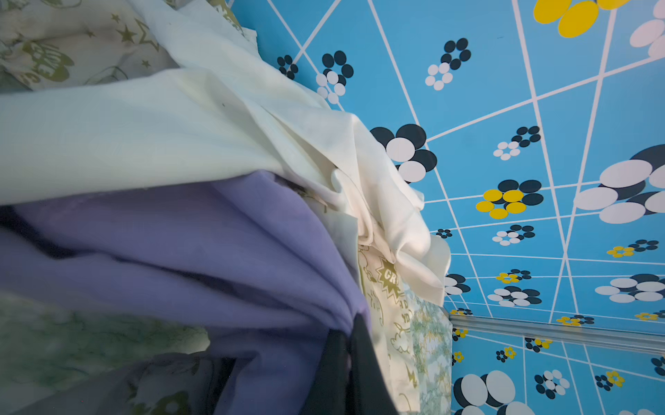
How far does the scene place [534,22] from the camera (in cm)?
27.5

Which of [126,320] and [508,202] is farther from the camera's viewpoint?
[508,202]

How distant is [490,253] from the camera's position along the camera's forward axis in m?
0.579

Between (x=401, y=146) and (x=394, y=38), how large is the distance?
0.173 meters

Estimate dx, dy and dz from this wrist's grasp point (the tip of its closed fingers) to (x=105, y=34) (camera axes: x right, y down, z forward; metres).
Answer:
(-0.211, -0.187, 0.114)

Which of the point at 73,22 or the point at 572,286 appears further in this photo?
the point at 572,286

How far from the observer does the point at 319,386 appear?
0.061m

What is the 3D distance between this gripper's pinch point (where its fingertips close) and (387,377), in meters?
0.147

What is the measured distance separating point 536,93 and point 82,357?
558mm

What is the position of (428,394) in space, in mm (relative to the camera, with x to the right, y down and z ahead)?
(246, 527, 662)

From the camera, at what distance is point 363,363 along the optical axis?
6.8 centimetres

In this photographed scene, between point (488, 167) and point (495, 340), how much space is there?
27.46 inches

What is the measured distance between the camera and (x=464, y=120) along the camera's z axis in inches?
15.00

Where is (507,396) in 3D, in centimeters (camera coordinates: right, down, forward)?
(50.4, 57.2, 70.8)

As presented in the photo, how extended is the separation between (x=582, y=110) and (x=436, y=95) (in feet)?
0.630

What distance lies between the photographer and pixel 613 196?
15.27 inches

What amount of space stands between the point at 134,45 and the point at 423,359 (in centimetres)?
85.4

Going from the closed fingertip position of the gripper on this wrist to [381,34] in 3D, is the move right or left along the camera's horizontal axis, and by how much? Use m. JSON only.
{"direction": "right", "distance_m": 0.058}

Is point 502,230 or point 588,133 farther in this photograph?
point 502,230

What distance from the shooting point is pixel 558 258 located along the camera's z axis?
523mm

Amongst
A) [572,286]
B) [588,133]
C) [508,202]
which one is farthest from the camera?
[572,286]

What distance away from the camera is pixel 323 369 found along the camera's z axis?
66 millimetres

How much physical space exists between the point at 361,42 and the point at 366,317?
0.365 metres

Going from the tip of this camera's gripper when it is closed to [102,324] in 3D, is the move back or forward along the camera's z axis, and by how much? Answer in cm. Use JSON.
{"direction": "forward", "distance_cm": 10.2}

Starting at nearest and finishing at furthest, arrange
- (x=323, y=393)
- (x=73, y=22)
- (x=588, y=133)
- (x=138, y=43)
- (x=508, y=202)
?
1. (x=323, y=393)
2. (x=73, y=22)
3. (x=138, y=43)
4. (x=588, y=133)
5. (x=508, y=202)

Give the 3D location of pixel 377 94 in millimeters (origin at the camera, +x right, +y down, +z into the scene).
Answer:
(60, -161, 394)

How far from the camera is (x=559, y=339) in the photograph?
71.1 centimetres
